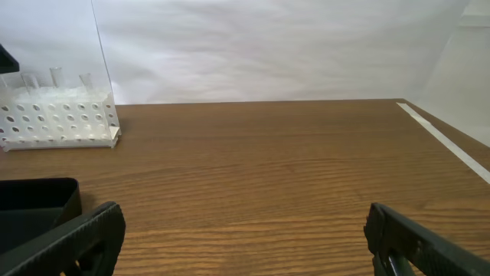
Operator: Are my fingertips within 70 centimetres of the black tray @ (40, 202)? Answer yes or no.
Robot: Yes.
